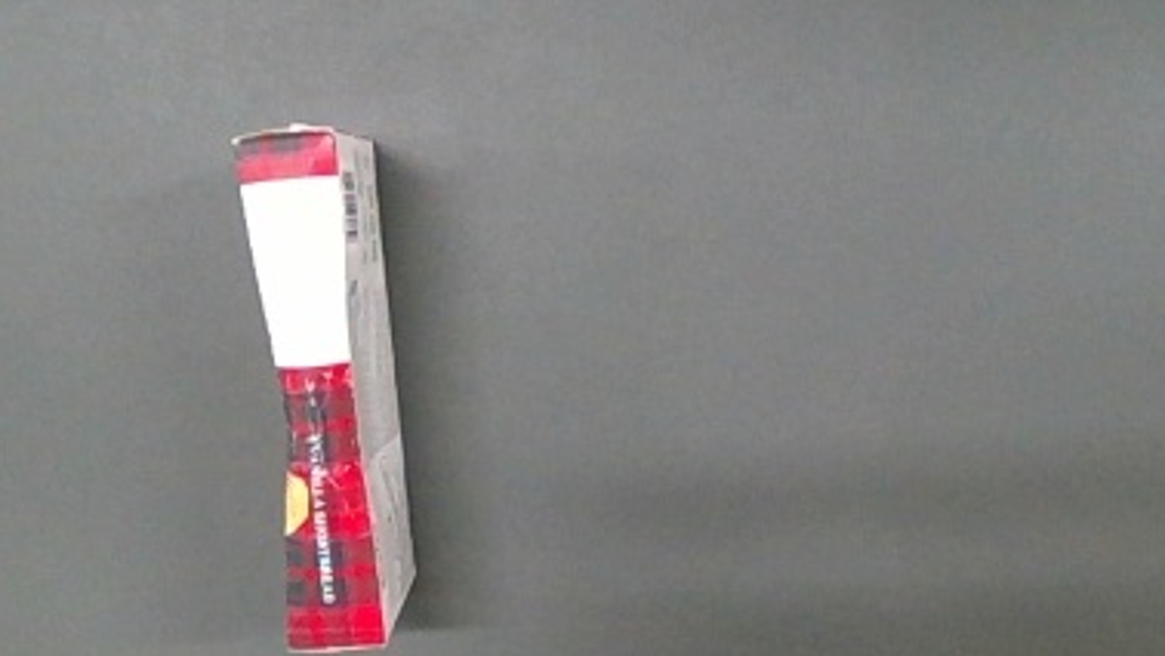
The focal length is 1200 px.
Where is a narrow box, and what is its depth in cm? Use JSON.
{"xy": [328, 386], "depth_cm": 47.0}
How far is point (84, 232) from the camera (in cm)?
53.0
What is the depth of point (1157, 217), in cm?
52.9
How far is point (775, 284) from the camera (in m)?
0.54
